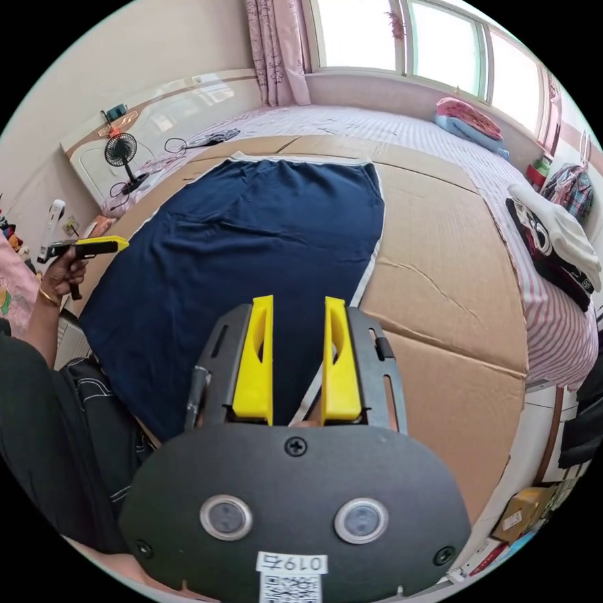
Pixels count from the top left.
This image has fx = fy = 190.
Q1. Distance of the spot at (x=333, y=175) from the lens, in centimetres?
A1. 48.6 centimetres

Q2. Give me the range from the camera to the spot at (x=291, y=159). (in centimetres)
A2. 57.3 centimetres

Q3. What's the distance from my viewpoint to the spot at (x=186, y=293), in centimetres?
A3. 33.4 centimetres

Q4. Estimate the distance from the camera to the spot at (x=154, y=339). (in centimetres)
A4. 29.4 centimetres

